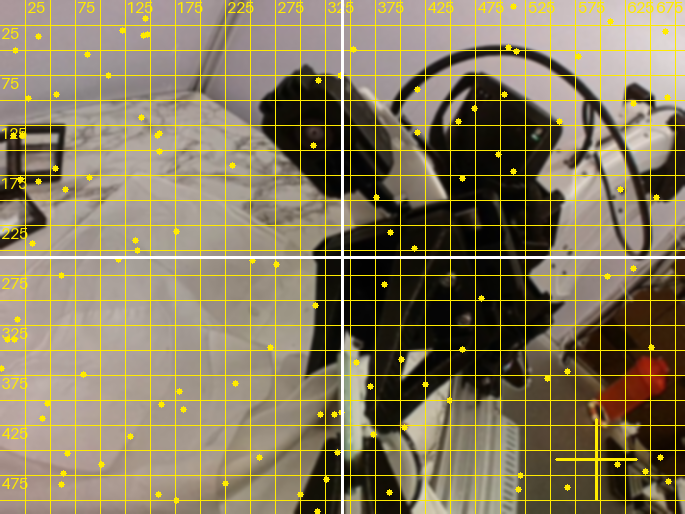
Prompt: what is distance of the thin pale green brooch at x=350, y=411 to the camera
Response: 0.087m

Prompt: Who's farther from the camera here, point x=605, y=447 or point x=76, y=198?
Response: point x=605, y=447

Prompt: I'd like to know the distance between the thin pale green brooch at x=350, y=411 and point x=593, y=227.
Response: 0.412m

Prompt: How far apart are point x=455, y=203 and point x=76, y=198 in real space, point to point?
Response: 0.400m

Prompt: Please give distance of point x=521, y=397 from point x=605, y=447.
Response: 0.272m

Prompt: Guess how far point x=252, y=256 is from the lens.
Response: 0.417m

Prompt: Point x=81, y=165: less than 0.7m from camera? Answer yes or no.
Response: yes

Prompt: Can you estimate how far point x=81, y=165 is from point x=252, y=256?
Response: 0.261m

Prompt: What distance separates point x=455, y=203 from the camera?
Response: 0.157m

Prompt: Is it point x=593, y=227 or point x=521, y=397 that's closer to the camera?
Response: point x=593, y=227

